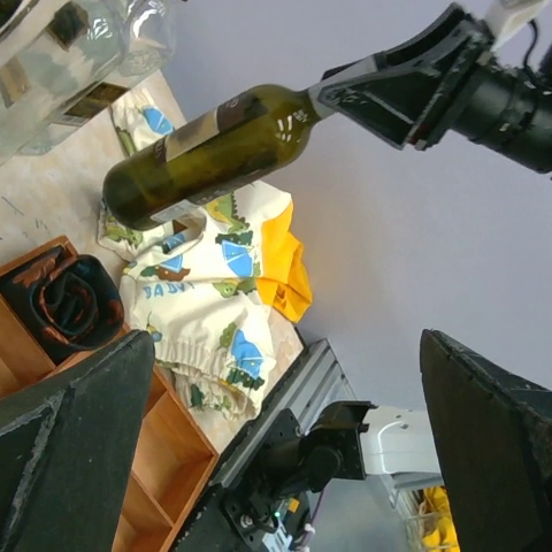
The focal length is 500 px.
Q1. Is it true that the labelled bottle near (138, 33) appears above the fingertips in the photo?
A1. yes

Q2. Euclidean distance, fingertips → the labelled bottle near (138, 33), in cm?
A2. 33.5

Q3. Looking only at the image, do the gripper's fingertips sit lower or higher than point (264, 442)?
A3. higher

